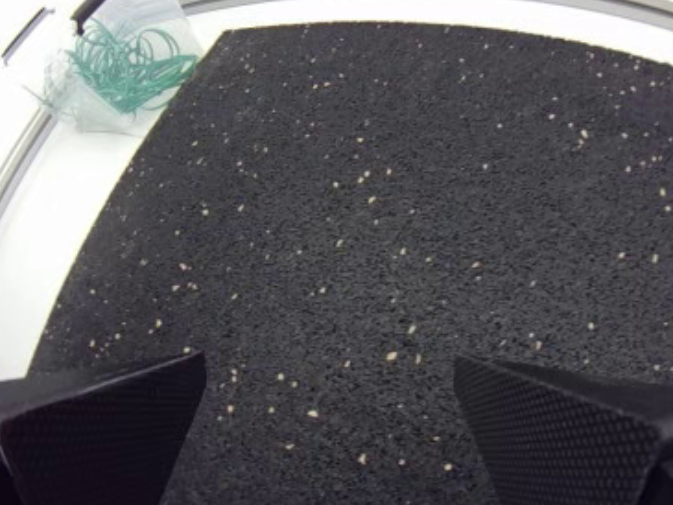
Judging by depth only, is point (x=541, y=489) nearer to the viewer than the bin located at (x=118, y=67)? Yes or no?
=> Yes
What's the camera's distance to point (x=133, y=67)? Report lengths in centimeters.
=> Around 41.9 centimeters
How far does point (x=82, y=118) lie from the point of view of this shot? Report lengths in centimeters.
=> Around 47.7 centimeters
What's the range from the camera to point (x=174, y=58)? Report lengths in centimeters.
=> Around 44.9 centimeters
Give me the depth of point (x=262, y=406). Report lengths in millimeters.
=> Around 253 millimeters
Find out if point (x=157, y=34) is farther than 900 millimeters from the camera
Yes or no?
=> No
